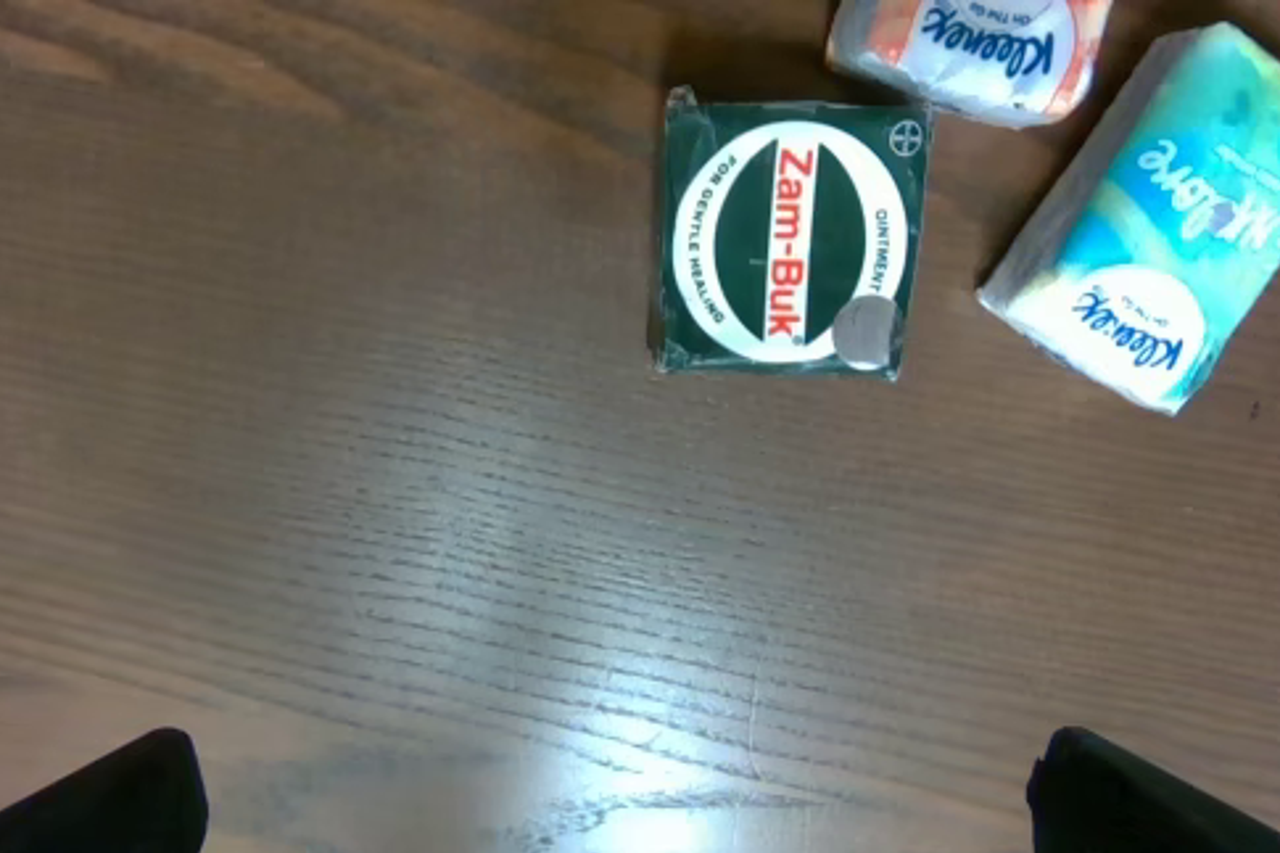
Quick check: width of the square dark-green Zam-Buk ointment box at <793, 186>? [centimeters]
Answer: 6.0 cm
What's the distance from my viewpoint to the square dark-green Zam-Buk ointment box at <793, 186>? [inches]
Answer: 7.8 in
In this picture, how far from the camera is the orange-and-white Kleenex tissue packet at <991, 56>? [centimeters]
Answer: 18.6 cm
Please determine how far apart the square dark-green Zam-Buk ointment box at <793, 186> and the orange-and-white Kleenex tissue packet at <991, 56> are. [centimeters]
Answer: 4.9 cm
